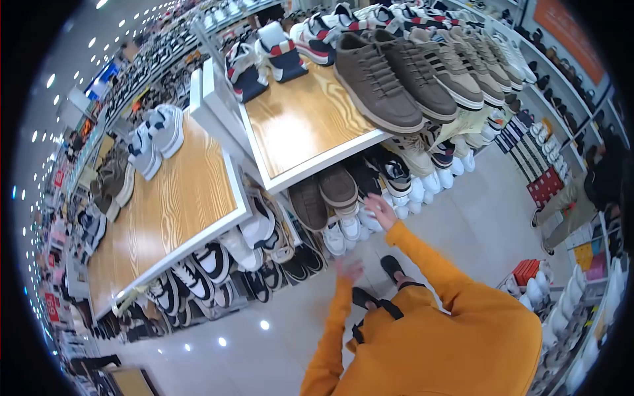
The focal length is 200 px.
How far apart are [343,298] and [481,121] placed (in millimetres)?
752

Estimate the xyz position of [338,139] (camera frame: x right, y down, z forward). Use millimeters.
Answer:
(24, -128, 373)

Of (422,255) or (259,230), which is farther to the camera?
(259,230)

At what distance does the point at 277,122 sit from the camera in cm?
40.9

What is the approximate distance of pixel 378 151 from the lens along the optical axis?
2.335 ft

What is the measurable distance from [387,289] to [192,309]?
1295 mm

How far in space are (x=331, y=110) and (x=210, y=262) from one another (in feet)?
1.799

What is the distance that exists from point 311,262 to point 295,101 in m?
0.792

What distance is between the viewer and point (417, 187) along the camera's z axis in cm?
101.8

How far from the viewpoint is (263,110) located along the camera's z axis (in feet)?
1.401

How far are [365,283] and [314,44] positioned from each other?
1.394 m

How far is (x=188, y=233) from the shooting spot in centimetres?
36.0

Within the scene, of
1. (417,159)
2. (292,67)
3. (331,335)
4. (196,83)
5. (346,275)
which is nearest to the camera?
(196,83)

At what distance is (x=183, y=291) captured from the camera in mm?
658

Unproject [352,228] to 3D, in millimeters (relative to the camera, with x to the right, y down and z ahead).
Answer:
(132, 108, 995)

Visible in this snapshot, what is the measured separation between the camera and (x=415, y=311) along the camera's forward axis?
438 millimetres

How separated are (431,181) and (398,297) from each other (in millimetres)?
673

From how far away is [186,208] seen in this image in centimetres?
38.0

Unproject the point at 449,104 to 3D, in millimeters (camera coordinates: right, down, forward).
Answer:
(251, -206, 315)

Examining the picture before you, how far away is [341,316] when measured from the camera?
0.495 m

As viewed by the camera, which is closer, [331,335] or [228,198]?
[228,198]

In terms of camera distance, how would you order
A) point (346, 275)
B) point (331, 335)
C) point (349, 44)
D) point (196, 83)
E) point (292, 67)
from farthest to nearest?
point (346, 275)
point (331, 335)
point (292, 67)
point (349, 44)
point (196, 83)

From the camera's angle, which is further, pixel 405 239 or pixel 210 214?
pixel 405 239
